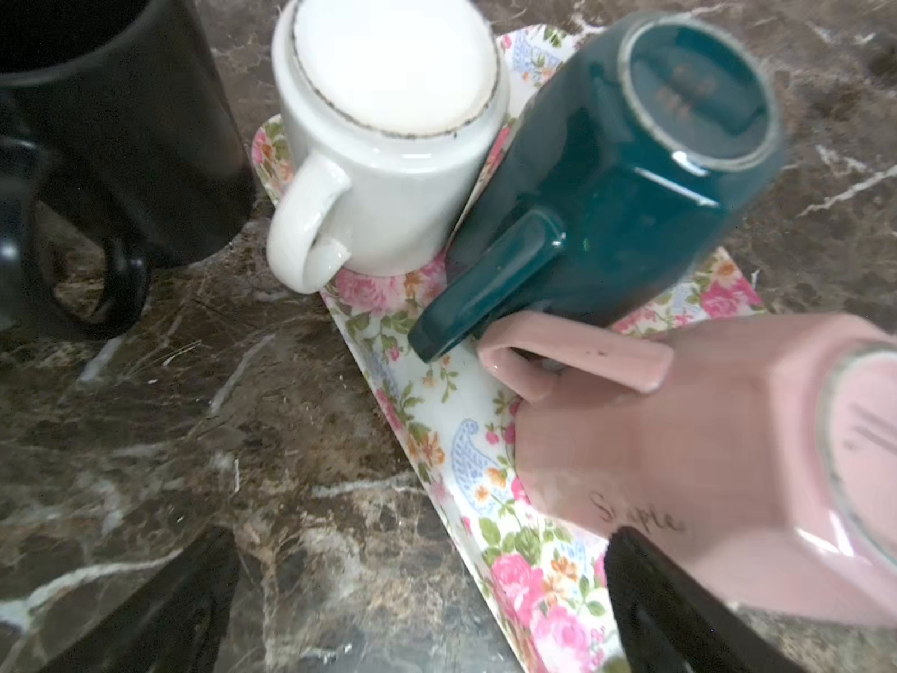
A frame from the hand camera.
Which object is closer to the gripper's fingertips in 3D space, the floral tray at (535, 562) or the pink mug at (763, 438)? the pink mug
To get the floral tray at (535, 562) to the teal mug at (647, 146), which way does it have to go in the frame: down or up? up
Which direction, right or left, would a robot push the white mug at (389, 73) to get it to the floral tray at (535, 562)? right
